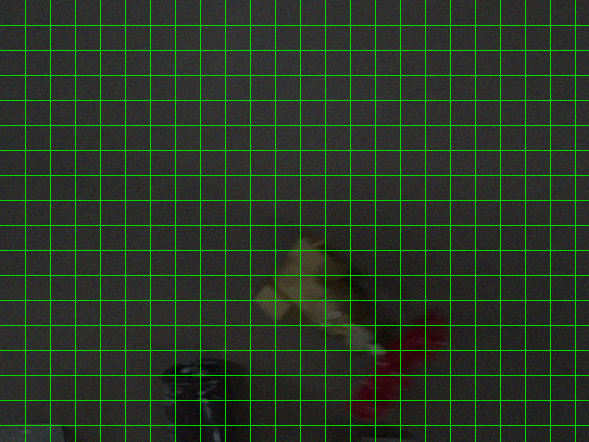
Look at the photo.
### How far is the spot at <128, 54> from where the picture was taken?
9.7 inches

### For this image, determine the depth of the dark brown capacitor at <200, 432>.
9.0 inches

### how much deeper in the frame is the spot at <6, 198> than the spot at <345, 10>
1.4 inches

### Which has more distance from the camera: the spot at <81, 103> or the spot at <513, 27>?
The spot at <81, 103>

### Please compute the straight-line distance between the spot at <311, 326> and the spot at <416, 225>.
2.5 inches

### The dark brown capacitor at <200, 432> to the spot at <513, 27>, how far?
8.2 inches

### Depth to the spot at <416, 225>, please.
9.1 inches

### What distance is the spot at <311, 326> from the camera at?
9.6 inches

